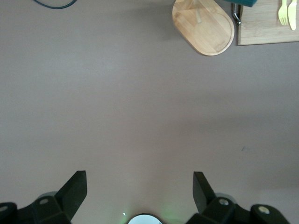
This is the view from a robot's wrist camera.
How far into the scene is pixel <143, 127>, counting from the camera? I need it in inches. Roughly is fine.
About 25 in

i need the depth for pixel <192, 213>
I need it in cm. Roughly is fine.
About 71 cm

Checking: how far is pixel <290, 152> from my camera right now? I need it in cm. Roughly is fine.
About 65 cm

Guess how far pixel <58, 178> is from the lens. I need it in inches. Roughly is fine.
About 27 in

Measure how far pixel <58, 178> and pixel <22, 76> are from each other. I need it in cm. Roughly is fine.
About 39 cm

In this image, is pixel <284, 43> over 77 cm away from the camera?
No

